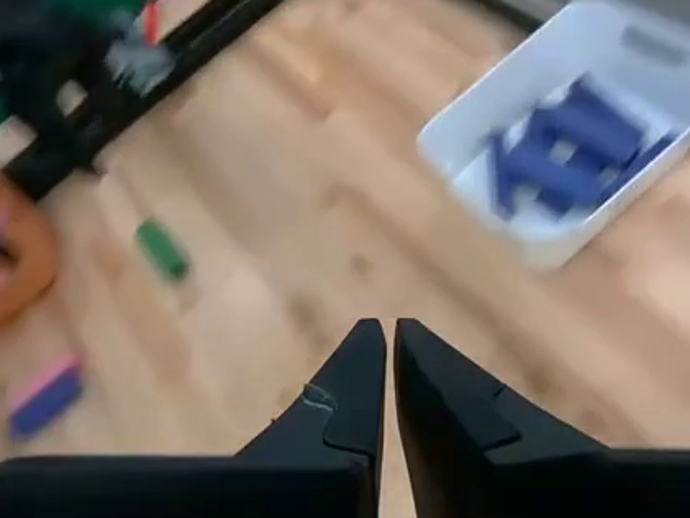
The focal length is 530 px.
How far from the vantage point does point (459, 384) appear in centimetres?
7.6

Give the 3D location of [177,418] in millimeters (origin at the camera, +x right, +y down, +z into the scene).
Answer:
(-146, 140, 466)

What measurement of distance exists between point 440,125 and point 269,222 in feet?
0.644

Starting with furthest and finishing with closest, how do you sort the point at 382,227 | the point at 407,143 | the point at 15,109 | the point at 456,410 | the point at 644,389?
the point at 407,143, the point at 382,227, the point at 644,389, the point at 15,109, the point at 456,410

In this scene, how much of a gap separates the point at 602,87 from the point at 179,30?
1.685 feet

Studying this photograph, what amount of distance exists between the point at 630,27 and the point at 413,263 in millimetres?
253

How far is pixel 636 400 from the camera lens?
1.192 ft

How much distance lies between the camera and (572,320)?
1.311 ft

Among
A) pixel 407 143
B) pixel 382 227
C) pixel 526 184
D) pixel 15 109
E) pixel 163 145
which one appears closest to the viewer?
pixel 15 109

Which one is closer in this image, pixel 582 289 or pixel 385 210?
pixel 582 289

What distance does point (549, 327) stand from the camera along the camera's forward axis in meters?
0.403

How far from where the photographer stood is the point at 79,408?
503 millimetres

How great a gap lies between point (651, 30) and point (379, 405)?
448 millimetres

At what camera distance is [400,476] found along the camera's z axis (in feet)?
1.281

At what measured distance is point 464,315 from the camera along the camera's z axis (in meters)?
0.427

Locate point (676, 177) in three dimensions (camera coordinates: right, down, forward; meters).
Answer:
(0.264, -0.065, 0.421)

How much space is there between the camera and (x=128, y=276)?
0.554 m

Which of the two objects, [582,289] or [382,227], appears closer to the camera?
[582,289]

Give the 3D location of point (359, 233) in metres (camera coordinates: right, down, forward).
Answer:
(0.014, -0.023, 0.490)

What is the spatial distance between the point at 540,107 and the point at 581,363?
222mm

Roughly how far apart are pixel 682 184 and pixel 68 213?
62.9 cm

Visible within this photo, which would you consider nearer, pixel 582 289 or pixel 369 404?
pixel 369 404

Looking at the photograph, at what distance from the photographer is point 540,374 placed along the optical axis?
1.280 feet
